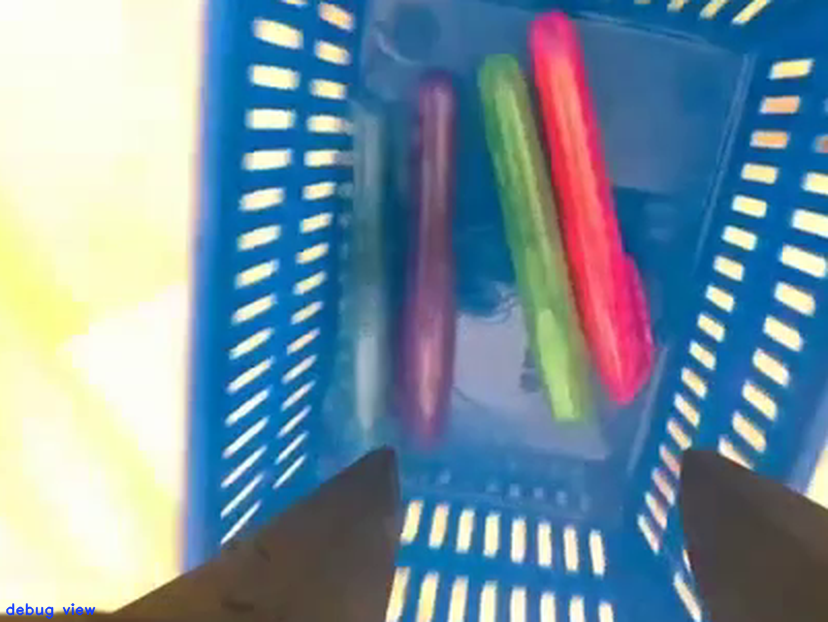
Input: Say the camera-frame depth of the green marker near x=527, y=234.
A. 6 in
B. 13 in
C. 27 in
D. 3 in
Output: A. 6 in
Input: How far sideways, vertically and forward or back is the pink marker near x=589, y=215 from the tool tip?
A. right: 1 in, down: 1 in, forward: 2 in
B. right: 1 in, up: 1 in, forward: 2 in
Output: B. right: 1 in, up: 1 in, forward: 2 in
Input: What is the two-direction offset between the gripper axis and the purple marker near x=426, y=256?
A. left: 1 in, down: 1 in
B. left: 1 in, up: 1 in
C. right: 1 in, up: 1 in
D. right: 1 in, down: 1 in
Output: B. left: 1 in, up: 1 in
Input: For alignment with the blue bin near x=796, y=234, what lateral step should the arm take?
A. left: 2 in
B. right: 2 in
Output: B. right: 2 in
